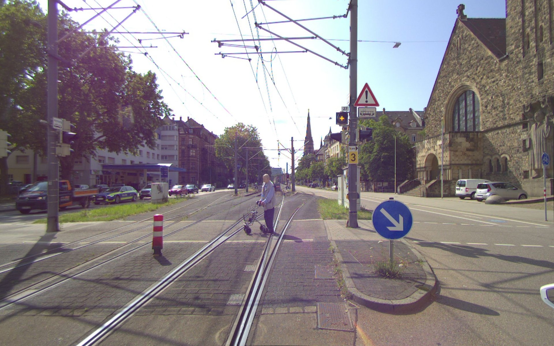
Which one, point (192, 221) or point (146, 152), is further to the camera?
point (146, 152)

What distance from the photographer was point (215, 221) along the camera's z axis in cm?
994

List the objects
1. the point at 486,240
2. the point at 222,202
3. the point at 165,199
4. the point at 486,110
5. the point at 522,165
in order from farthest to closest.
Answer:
the point at 486,110, the point at 522,165, the point at 165,199, the point at 222,202, the point at 486,240

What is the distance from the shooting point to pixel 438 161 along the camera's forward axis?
1279 inches

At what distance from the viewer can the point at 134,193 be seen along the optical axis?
27.5 metres

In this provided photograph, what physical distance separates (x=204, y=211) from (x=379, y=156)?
37.8m

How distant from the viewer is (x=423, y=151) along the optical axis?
36.0m

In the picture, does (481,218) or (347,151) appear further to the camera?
(481,218)

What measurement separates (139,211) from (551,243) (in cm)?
1458

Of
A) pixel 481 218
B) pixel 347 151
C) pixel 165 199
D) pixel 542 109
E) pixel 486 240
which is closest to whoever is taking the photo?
pixel 486 240

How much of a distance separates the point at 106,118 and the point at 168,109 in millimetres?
9505

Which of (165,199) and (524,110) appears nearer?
(165,199)

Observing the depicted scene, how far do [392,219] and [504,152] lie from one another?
1222 inches

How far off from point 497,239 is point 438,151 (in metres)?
28.3

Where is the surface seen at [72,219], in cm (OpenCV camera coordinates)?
(-808, 167, 1109)

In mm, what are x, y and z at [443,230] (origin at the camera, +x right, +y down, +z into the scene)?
(4887, 1577, 8453)

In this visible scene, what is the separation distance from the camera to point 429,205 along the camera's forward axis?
60.1 ft

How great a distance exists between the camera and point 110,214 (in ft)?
37.9

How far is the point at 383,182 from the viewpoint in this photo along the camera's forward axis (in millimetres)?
46148

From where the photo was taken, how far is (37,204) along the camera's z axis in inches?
645

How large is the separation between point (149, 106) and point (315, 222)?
32665mm

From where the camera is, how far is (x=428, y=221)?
1058cm

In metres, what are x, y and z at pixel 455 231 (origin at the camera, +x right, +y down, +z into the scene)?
(5.22, 1.61, 8.42)
